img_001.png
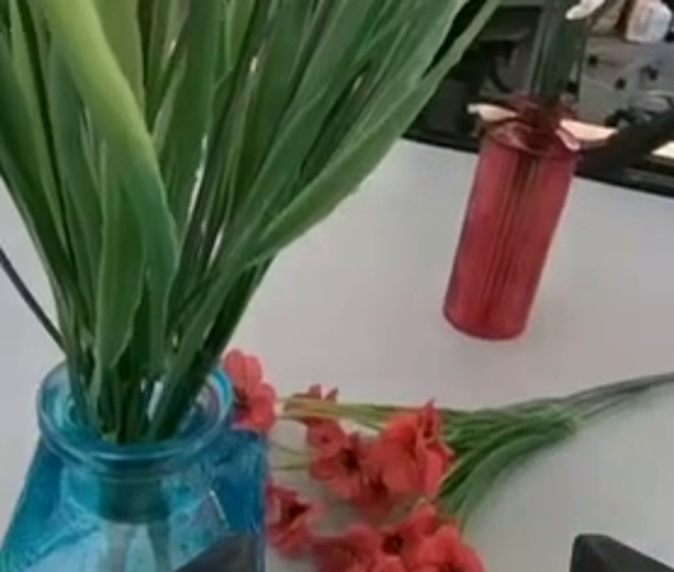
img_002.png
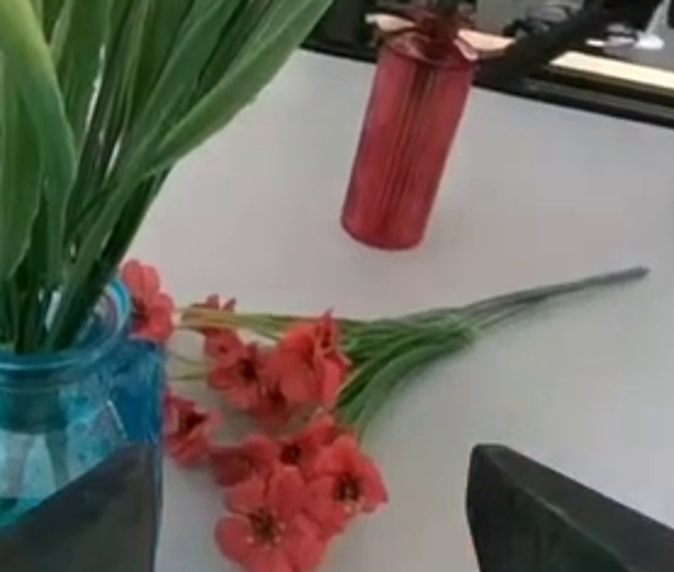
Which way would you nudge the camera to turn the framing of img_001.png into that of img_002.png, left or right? right
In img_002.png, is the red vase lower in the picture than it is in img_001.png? no
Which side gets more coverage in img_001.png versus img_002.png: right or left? left
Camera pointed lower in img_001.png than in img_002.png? no
